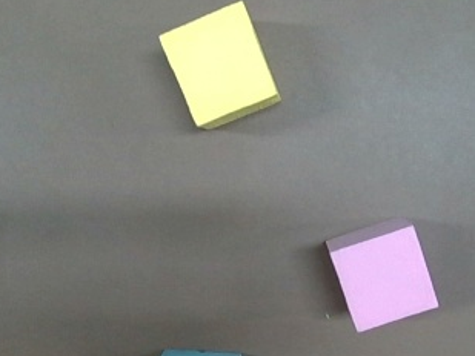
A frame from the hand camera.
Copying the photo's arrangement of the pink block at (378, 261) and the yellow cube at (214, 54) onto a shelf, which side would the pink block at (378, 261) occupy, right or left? Right
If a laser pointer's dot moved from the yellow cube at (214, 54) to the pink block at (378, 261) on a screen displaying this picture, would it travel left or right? Right
